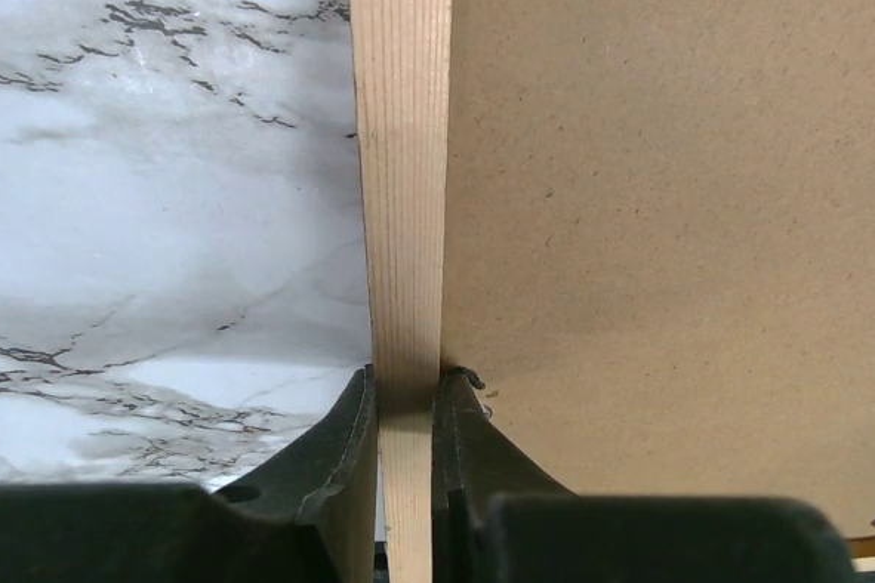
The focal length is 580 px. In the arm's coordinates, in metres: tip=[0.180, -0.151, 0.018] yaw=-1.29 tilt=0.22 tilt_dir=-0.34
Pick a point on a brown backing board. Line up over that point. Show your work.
Brown backing board: at (678, 262)
Where the gripper would land: (412, 363)
Offset right in the image: about 0.065 m
Offset up in the image: about 0.030 m
Image right, in the arm's axes = (cos(yaw), sin(yaw)) = (cos(-1.29), sin(-1.29)) = (0.277, -0.961)
Image up, in the arm's axes = (-sin(yaw), cos(yaw)) = (0.961, 0.277)
Move = offset right * image right + offset up * image up = 0.065 * (0.277, -0.961) + 0.030 * (0.961, 0.277) = (0.047, -0.054) m
Target = tip + move = (0.180, -0.151) + (0.047, -0.054) = (0.227, -0.205) m
Length of the move = sqrt(0.047^2 + (-0.054)^2) = 0.072 m
Lined up before moving (within 0.02 m)? 0.072 >= 0.02, so no
